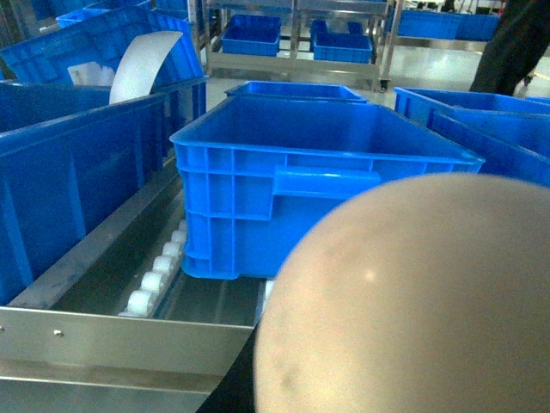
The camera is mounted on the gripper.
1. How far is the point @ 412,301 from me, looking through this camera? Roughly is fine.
Maybe 6 centimeters.
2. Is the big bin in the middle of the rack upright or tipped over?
The bin in the middle is upright.
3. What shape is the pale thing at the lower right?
Rounded, like a dome
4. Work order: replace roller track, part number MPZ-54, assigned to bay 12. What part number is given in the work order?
The part number is MPZ-54.
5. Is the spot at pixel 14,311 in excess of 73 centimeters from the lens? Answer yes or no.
No
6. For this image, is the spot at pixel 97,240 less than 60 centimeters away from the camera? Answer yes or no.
Yes
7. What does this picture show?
Blue plastic bins sit on a metal rack with white rollers, and a large, blurry, pale rounded object fills the lower right of the view.
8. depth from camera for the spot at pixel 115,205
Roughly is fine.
It's 54 centimeters away.
